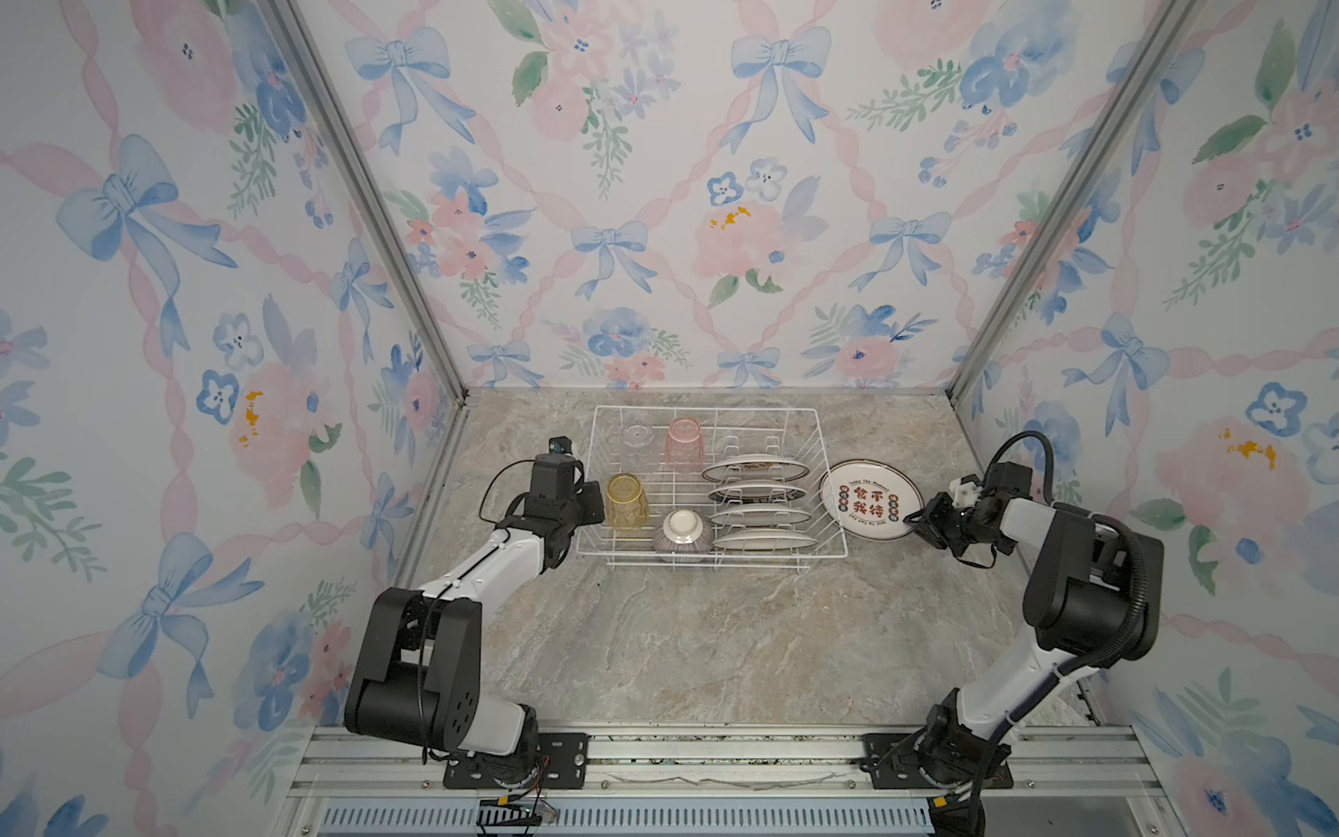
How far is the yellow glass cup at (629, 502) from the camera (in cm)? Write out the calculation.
Endpoints: (629, 474), (629, 531)
True size ≈ 10.3 cm
Size in pixels = 531 - 474 = 57 px
Focal length ≈ 520 px
Depth = focal length * true size / size in pixels = 520 * 10.3 / 57 = 94.0 cm
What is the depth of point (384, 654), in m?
0.45
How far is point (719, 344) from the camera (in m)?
1.17
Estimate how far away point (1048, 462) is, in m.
0.74
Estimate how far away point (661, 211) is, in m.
0.94
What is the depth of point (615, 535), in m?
0.97
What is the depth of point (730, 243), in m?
0.98
